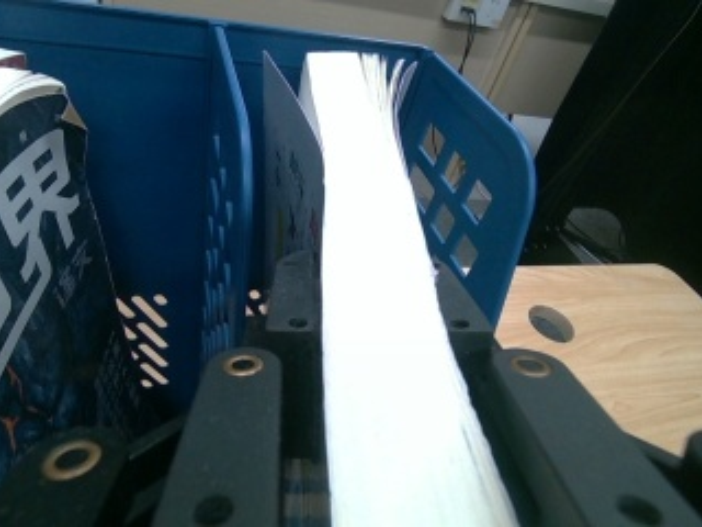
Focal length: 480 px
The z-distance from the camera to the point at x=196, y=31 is 6.1 inches.
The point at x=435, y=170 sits 7.4 inches from the camera.
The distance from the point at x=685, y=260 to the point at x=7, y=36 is 68.3 inches.
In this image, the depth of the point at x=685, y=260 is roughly 58.5 inches.
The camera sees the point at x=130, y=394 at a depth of 8.8 inches.
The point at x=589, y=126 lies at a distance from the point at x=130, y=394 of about 60.8 inches.
